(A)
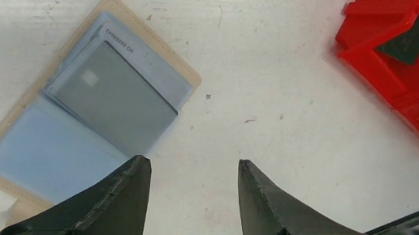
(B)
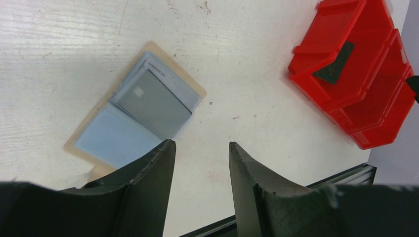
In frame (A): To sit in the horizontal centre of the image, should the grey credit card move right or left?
Right
